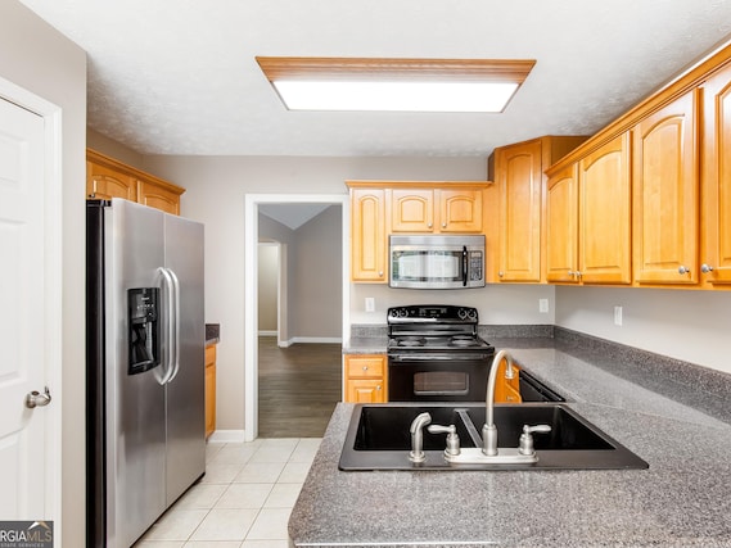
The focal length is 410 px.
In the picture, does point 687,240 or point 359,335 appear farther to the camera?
point 359,335

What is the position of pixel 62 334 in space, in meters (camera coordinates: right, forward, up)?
(-1.28, 1.78, -0.26)

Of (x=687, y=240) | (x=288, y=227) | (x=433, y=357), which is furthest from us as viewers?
(x=288, y=227)

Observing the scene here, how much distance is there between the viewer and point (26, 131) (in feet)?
5.31

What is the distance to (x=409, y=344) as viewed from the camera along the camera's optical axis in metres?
3.06

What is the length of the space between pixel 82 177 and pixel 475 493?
208cm

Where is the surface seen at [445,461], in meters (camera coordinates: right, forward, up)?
(0.21, 1.06, -0.49)

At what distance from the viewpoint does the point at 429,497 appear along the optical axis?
912mm

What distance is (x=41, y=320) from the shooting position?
5.54ft

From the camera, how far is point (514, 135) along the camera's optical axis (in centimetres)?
283

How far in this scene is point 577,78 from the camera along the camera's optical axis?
6.58ft

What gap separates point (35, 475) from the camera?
165cm

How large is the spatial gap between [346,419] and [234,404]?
2358 mm

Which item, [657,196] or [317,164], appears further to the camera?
[317,164]

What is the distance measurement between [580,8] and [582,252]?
1253mm

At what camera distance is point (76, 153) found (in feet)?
6.18

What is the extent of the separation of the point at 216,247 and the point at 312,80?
6.56 ft

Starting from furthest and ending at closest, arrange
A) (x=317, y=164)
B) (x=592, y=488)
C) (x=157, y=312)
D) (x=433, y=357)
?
1. (x=317, y=164)
2. (x=433, y=357)
3. (x=157, y=312)
4. (x=592, y=488)

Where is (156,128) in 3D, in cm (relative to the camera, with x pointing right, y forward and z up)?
(-144, 286, 100)

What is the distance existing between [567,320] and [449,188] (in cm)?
140

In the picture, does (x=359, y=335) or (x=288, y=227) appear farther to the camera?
(x=288, y=227)

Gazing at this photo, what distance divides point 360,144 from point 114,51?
165 cm

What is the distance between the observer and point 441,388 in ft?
9.37
